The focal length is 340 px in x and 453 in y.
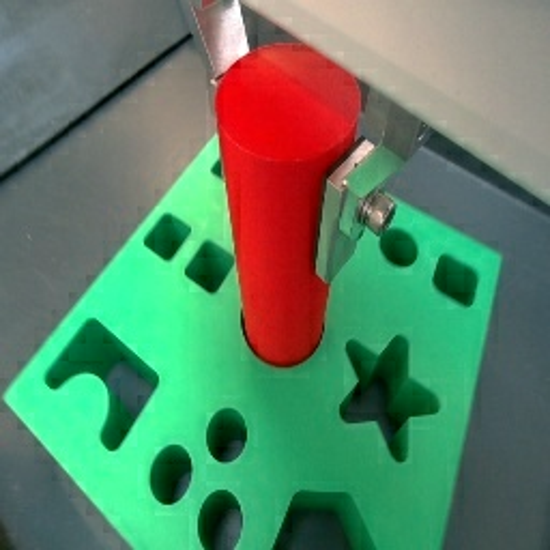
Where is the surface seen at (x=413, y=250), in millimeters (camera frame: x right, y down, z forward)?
(105, -13, 243)

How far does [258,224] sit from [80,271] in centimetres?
22.6

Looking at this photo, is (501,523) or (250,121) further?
(501,523)

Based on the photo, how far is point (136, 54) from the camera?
401 millimetres

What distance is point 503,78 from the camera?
0.207ft

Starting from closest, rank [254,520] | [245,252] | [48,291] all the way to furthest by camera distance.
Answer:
[245,252], [254,520], [48,291]

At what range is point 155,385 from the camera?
8.79 inches

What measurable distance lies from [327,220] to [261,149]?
0.03 metres

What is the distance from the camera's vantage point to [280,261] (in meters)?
0.14

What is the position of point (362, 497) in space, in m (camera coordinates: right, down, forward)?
(0.048, 0.086, 0.170)

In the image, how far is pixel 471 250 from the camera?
236 mm

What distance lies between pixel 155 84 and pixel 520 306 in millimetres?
412

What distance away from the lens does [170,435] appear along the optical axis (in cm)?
18.3

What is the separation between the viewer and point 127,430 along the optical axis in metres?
0.21

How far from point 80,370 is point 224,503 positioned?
0.12m

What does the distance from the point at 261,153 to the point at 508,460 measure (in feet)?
0.78

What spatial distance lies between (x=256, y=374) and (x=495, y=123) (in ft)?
0.51

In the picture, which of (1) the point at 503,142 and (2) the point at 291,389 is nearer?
(1) the point at 503,142

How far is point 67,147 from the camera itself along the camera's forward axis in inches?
13.88

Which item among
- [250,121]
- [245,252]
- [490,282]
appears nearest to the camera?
[250,121]

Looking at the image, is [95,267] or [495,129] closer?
[495,129]

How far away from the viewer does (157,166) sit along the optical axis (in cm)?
34.1

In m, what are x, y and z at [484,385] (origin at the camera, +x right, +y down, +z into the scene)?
(0.160, 0.062, 0.246)
